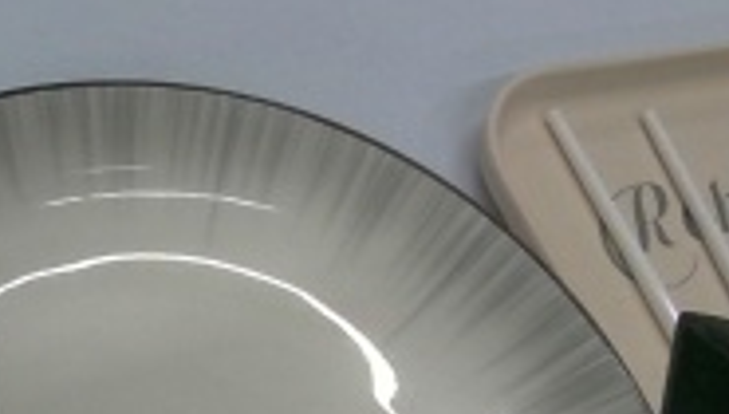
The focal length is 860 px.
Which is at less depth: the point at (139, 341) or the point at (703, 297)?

That would be the point at (139, 341).

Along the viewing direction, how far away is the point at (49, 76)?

8.3 in from the camera.

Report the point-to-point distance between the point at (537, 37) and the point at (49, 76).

It comes to 5.9 in.

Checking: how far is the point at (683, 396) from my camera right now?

3.7 in, roughly.

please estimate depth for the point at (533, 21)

11.3 in, roughly.

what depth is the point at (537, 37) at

Looks like 11.1 in.

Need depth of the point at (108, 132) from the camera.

I'd say 6.8 in.

